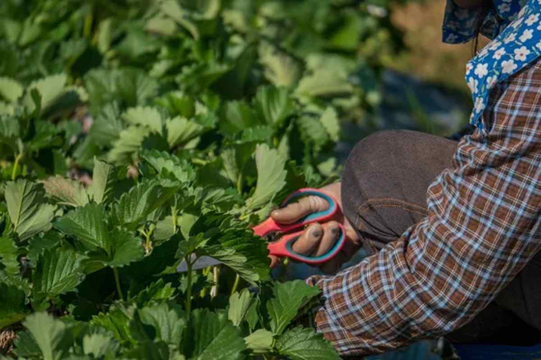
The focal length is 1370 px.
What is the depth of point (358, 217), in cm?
172.2
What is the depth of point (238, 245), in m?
1.501
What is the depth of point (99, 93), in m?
2.076
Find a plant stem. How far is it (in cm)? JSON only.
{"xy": [189, 287], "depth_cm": 149.3}
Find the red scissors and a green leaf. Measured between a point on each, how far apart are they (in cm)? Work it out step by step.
Red scissors: at (287, 240), depth ≈ 171.5 cm
Green leaf: at (267, 176), depth ≈ 168.4 cm
Difference in the image plane ≈ 8.3 cm
Depth difference = 171.5 - 168.4 = 3.1 cm
Distance = √(difference in the image plane² + depth difference²) = √(8.3² + 3.1²) = 8.9 cm
